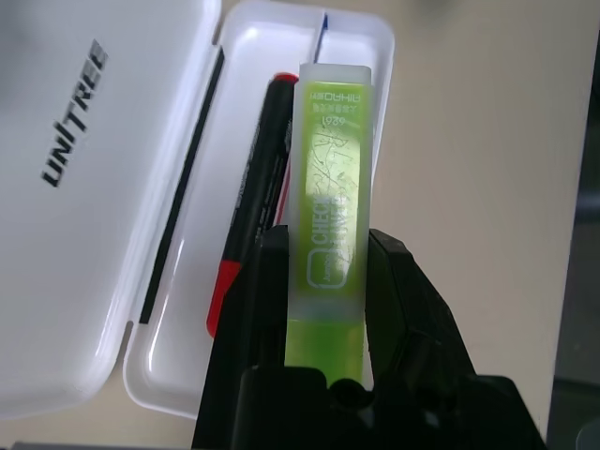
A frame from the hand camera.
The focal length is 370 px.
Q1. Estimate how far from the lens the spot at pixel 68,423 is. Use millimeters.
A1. Close to 156mm.

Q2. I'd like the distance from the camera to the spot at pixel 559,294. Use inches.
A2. I'd estimate 6.3in.

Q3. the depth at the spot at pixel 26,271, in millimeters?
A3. I'd say 120mm.

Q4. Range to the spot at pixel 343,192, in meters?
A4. The depth is 0.112m.

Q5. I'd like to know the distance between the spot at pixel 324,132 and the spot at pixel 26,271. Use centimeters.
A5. Roughly 10.6cm.

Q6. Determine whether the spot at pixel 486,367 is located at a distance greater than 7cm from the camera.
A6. Yes.

